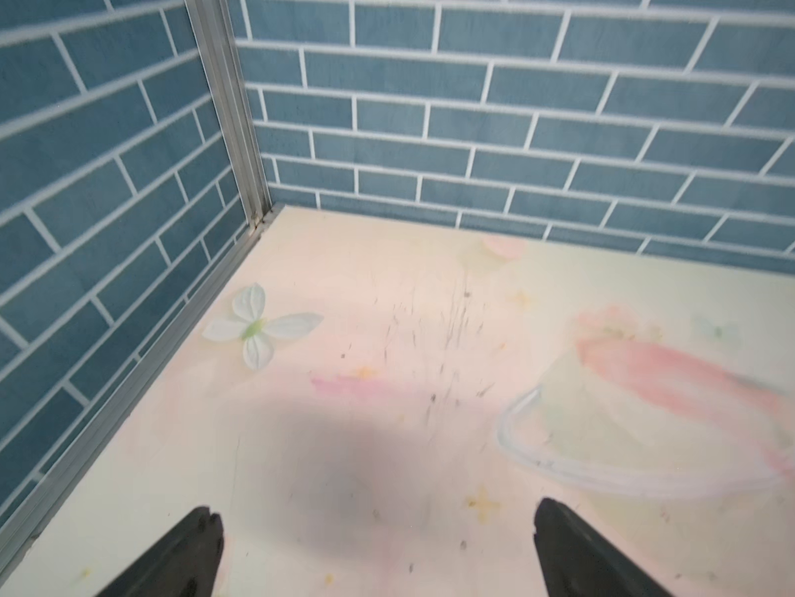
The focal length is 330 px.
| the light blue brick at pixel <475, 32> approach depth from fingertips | 35.7 cm. |
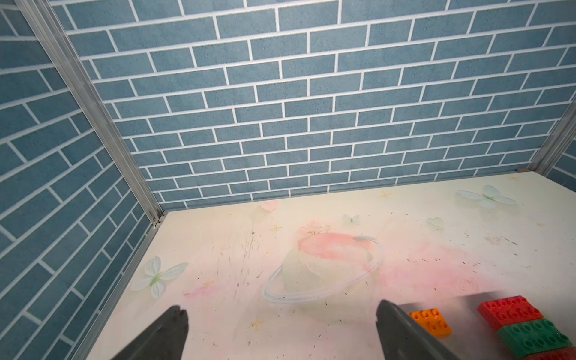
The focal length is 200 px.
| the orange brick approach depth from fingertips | 12.6 cm. |
